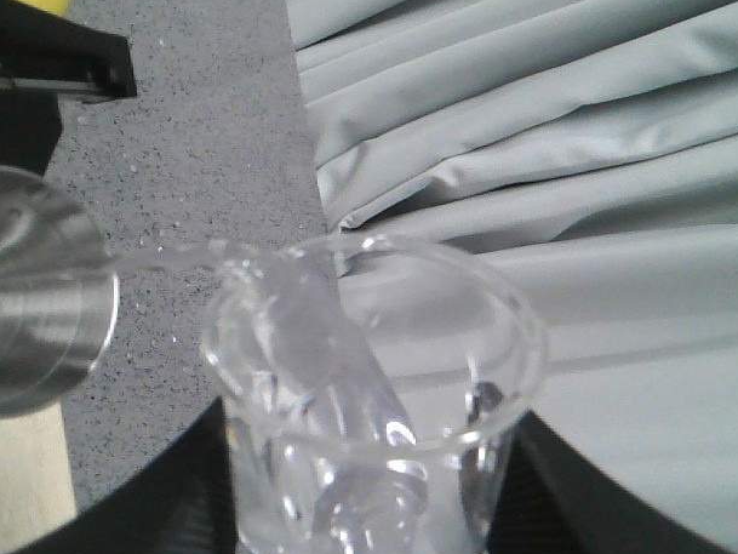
Q1. Camera distance of point <57, 552>? No need to be exact.
A1. From the viewpoint of this photo, point <57, 552> is 7 centimeters away.

Q2. Give me the range from the camera to point <313, 287>. No need to be exact.
A2. Along the camera's viewing axis, point <313, 287> is 15 centimeters out.

Q3. Depth of point <439, 70> from the viewer? No need to be exact.
A3. The distance between the lens and point <439, 70> is 52 centimeters.

Q4. Let me check the distance from point <456, 119> to point <313, 287>. No need to be exact.
A4. The vector from point <456, 119> to point <313, 287> has a length of 40 centimeters.

